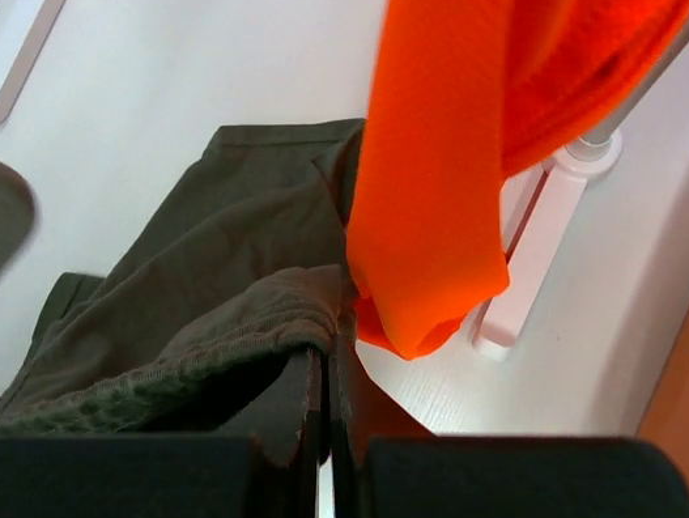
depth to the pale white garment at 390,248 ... Not in the image
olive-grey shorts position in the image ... 211,263
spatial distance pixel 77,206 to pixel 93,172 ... 1.3 inches
